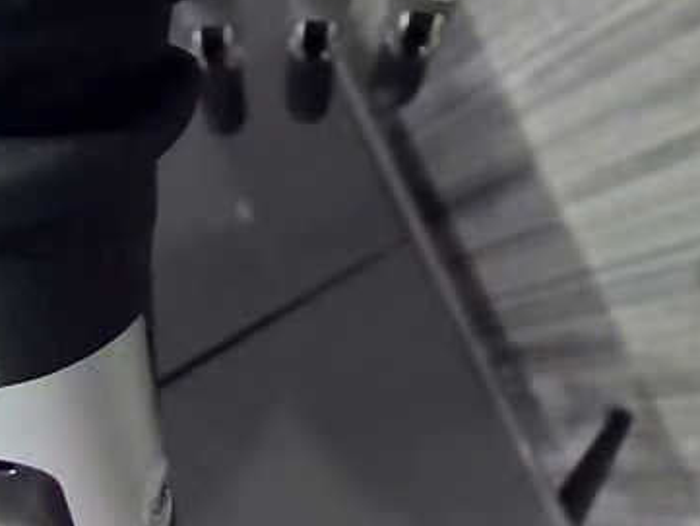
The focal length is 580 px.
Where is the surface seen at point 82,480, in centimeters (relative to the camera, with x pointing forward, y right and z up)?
(8.4, -3.8, -3.0)

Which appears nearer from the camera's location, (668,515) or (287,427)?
(287,427)

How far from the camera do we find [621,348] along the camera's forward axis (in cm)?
71.2

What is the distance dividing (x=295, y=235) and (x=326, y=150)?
0.08 metres

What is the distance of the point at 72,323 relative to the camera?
2.81 inches

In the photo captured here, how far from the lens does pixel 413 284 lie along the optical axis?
0.50 m

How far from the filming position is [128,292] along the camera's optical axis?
7.9 cm

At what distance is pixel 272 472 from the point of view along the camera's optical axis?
385mm

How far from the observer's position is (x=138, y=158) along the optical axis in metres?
0.07

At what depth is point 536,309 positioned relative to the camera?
2.514 feet

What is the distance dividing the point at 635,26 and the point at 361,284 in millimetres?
374

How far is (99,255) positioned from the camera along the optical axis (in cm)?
7.0

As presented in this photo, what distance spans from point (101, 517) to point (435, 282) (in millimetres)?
436

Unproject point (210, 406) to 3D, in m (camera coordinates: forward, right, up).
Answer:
(0.367, -0.087, -0.088)

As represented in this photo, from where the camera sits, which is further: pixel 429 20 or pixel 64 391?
pixel 429 20

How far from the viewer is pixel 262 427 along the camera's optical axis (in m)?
0.39

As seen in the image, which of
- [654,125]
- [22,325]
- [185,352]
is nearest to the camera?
[22,325]

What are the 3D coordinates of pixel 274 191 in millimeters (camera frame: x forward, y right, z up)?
(425, -56, 54)

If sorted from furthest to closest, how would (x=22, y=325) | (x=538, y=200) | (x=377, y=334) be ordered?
(x=538, y=200)
(x=377, y=334)
(x=22, y=325)

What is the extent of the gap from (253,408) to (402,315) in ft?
0.50

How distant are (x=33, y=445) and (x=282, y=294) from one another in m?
0.34

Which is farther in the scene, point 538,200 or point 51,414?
point 538,200

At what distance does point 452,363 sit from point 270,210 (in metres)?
0.21
